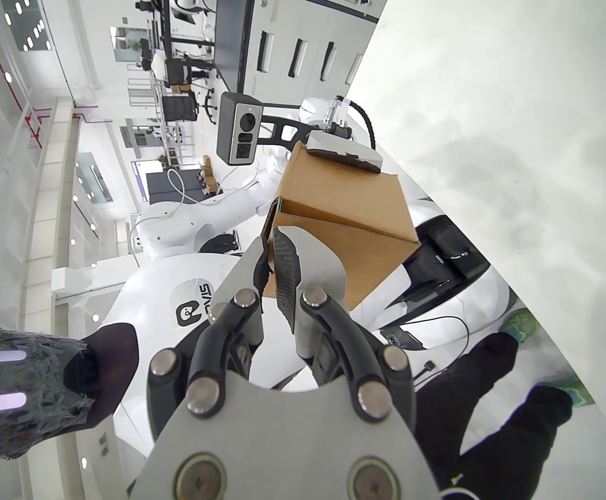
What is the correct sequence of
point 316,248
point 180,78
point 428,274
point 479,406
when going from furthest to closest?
point 180,78
point 479,406
point 428,274
point 316,248

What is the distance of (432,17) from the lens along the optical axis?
1.398 feet

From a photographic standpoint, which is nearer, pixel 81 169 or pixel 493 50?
pixel 493 50

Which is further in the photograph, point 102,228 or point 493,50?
point 102,228

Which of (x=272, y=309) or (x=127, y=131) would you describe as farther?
(x=127, y=131)

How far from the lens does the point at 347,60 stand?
36.57 inches

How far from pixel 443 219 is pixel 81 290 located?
511.3 cm

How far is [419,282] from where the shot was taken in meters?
1.03

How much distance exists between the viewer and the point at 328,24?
77.2cm

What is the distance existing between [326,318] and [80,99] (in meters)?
7.59

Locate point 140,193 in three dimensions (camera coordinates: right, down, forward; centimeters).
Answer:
(-404.8, -129.2, 580.1)

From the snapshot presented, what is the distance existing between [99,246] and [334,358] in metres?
6.86

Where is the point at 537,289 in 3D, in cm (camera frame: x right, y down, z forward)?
(43.9, 8.4, 37.9)

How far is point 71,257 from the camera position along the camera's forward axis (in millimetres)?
4170

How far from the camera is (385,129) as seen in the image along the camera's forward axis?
58.9cm

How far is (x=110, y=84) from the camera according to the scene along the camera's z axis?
480.7 cm

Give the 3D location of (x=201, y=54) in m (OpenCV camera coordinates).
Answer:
(-0.966, -1.931, 2.214)

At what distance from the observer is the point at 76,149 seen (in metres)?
4.85

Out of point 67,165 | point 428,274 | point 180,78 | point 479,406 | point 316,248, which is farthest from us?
point 67,165

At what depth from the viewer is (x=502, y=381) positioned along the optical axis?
102.8cm

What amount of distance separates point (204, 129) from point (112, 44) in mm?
2838

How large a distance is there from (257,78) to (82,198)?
6517 mm

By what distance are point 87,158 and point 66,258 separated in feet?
8.99
